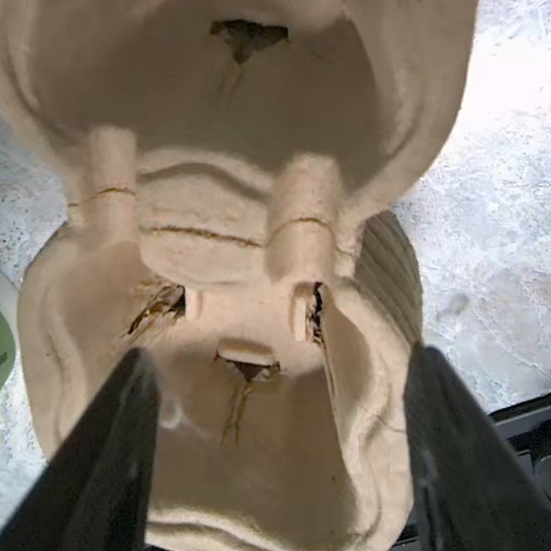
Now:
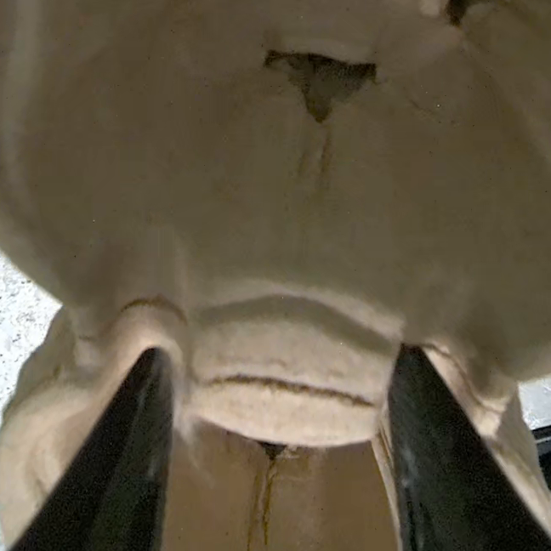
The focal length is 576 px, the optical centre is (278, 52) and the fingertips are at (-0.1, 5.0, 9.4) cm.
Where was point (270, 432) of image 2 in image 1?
[195, 278]
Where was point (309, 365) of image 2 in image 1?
[213, 213]
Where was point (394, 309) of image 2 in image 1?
[267, 171]
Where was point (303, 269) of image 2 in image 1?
[204, 141]
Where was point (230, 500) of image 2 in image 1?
[211, 409]
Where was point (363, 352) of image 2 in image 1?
[246, 200]
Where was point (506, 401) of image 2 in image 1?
[355, 245]
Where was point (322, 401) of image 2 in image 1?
[226, 245]
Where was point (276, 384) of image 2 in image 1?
[195, 232]
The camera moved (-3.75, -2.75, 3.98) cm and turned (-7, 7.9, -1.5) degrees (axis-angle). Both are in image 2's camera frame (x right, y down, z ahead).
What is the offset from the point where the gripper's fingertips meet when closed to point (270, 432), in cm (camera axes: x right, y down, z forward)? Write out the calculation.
In image 1: (195, 278)
Lens distortion: small
With the camera's turn undone = (195, 278) rotated by (7, -7.9, 1.5) degrees = (112, 202)
Disparity in y = 202 - 432 = -230 px
Pixels from centre = 202 - 52 = 150 px
Depth = (focal length * move down - pixels from centre * move ahead) / disparity = (576 * (-2.75) - 150 * 3.98) / (-230) = (-1584 - 597) / (-230) = -2181 / (-230) = 9.5 cm
Right of the camera: about -0.1 cm
Down from the camera: about 5.9 cm
From the fingertips = (right, down, depth) - fingertips = (-0.1, 5.9, 9.5) - (-0.1, 5.0, 9.4) = (0.0, 0.9, 0.1) cm
Between the fingers? yes
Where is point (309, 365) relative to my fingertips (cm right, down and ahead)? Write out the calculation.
In image 1: (213, 213)
Lens distortion: small
With the camera's turn undone = (213, 213) rotated by (7, -7.9, 1.5) degrees = (130, 140)
Disparity in y = 140 - 365 = -225 px
Pixels from centre = 140 - 52 = 88 px
Depth = (focal length * move down - pixels from centre * move ahead) / disparity = (576 * (-2.75) - 88 * 3.98) / (-225) = (-1584 - 350.24) / (-225) = -1934.24 / (-225) = 8.6 cm
Right of the camera: about 0.4 cm
Down from the camera: about 4.4 cm
From the fingertips = (right, down, depth) - fingertips = (0.4, 4.4, 8.6) - (-0.1, 5.0, 9.4) = (0.5, -0.6, -0.8) cm
Between the fingers? yes
